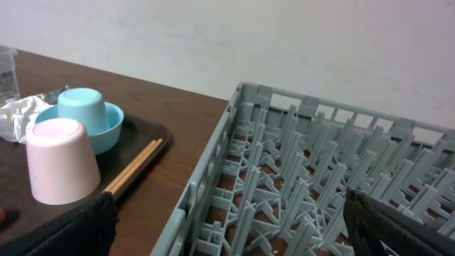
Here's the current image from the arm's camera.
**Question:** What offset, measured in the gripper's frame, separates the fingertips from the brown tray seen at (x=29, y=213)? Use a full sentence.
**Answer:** 8.6 inches to the left, 4.8 inches down and 4.6 inches forward to get there.

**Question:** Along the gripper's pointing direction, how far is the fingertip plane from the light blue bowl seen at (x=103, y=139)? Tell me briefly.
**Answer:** 8.9 inches more.

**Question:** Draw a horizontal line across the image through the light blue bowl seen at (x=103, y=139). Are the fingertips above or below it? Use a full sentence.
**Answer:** In the image, the fingertips are below the light blue bowl seen at (x=103, y=139).

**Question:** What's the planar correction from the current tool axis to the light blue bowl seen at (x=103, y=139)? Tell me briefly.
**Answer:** You'd move 7.1 inches to the left and 3.4 inches down.

